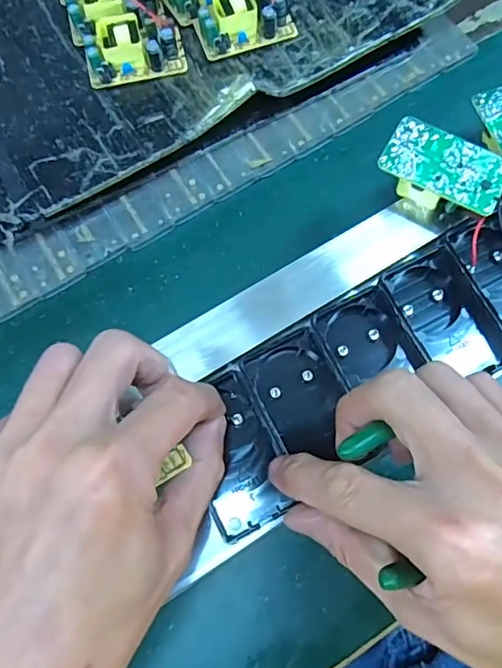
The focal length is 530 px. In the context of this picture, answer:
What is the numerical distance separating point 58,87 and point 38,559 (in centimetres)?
30.0

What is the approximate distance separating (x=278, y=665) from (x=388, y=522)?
0.16 meters

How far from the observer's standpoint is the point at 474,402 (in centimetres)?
21.1

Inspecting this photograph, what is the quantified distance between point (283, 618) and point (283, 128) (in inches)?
12.44

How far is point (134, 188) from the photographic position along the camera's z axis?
365 mm

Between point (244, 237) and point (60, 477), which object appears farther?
point (244, 237)

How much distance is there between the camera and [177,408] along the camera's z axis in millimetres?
204

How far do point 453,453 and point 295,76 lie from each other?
268 millimetres

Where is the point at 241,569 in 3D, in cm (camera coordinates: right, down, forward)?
(-0.5, 13.7, 31.6)

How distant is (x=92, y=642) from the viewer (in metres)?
0.17

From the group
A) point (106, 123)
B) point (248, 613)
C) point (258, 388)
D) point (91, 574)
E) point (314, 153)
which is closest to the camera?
point (91, 574)

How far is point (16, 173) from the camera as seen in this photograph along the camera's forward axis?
33.3 centimetres

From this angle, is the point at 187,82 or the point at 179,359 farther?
the point at 187,82

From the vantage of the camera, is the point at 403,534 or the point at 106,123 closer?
the point at 403,534

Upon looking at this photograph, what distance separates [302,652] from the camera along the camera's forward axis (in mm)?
305

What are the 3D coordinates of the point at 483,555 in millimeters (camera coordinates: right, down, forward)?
(75, 72, 173)

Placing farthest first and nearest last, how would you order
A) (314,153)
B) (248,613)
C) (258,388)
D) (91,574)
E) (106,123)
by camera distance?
(314,153) > (106,123) > (248,613) > (258,388) > (91,574)

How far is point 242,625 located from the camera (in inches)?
12.13

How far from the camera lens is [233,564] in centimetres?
31.7

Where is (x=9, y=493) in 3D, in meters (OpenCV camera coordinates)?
(-0.079, 0.052, 0.179)

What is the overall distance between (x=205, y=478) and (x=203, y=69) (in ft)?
0.88

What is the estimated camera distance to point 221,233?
0.37 m

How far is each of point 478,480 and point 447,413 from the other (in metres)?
0.03
